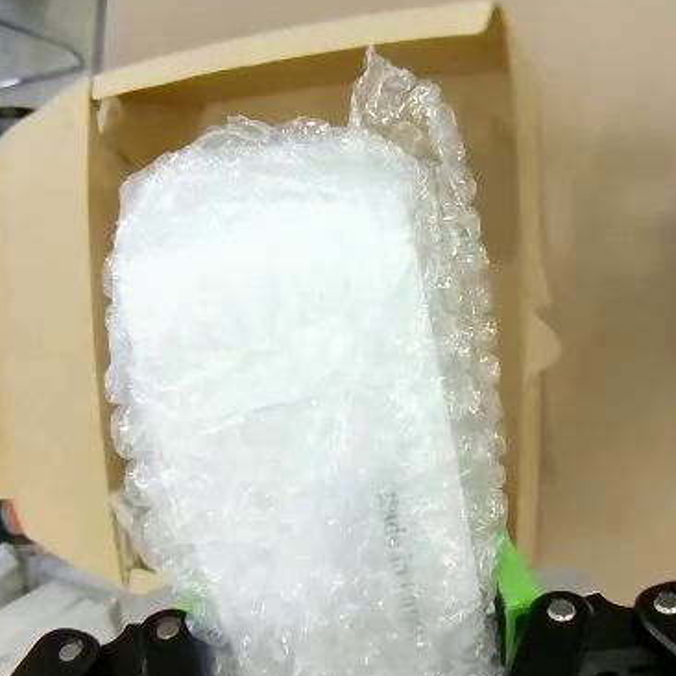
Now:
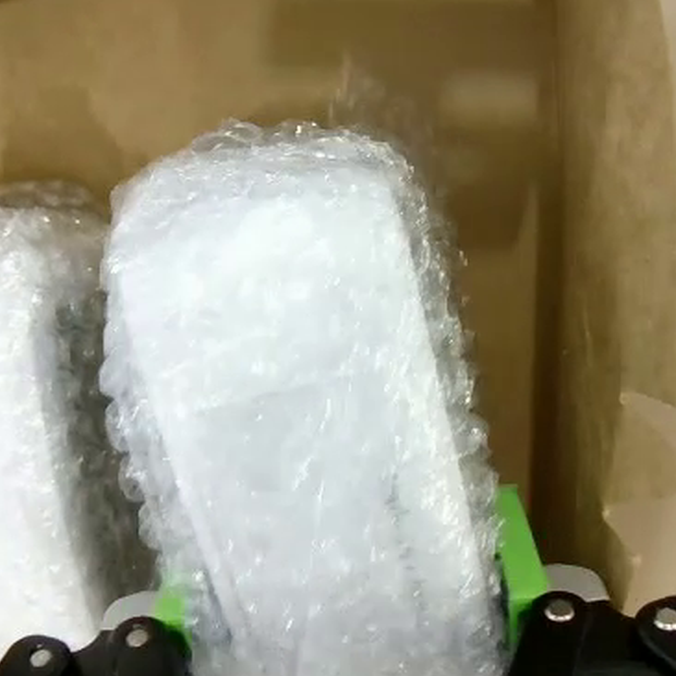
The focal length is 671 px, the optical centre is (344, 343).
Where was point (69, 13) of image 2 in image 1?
[260, 115]
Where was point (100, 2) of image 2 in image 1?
[279, 110]
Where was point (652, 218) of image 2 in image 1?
[532, 216]
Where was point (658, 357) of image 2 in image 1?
[538, 285]
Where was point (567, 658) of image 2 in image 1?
on the gripper
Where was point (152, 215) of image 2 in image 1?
moved
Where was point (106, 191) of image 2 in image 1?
hidden
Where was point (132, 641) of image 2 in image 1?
on the gripper
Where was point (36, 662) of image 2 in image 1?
on the gripper
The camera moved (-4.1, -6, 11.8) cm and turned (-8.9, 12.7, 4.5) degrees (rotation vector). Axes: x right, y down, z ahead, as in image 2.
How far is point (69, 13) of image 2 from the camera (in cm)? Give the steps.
Same point in image 1: (260, 115)
Lens distortion: too large to triangulate
Depth by eye ≈ 17.6 cm
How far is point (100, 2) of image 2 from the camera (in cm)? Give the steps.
Same point in image 1: (279, 110)
Lens distortion: too large to triangulate
Depth by eye ≈ 17.4 cm
